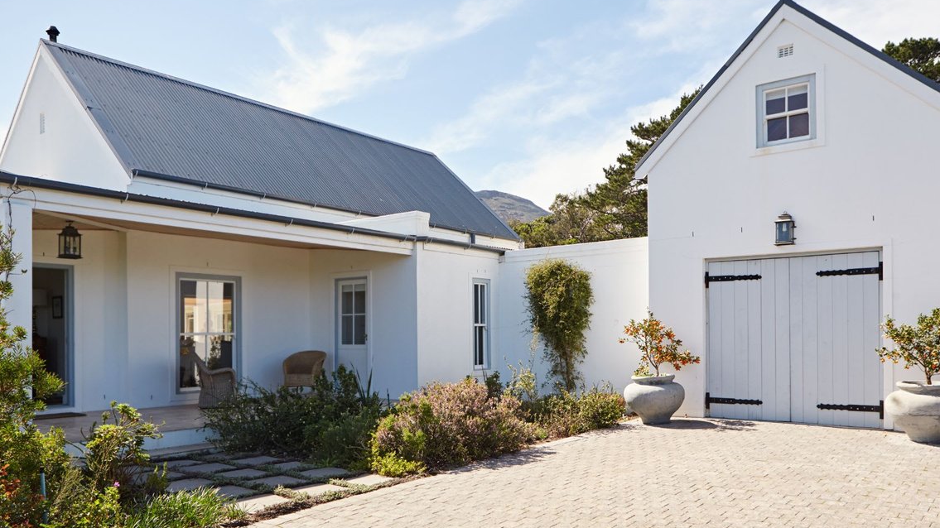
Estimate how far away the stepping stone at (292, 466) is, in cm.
691.8
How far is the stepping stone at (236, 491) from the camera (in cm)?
594.5
